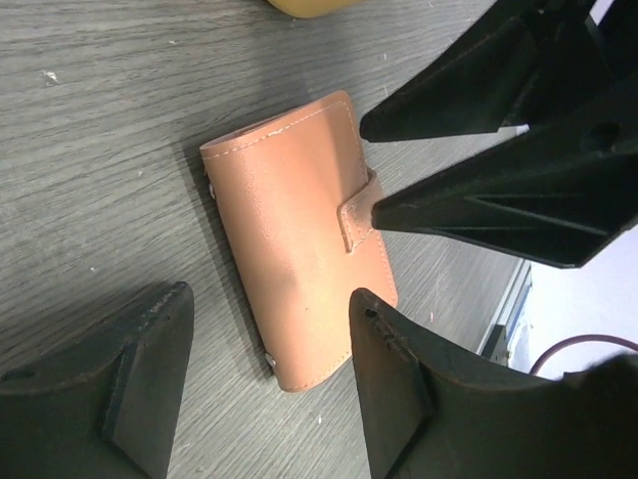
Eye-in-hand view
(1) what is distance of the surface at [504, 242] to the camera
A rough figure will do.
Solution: 18 cm
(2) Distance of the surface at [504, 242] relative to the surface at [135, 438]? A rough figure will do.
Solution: 15 cm
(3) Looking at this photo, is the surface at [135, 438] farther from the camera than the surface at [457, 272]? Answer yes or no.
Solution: no
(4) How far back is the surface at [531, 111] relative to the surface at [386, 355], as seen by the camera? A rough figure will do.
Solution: 11 cm
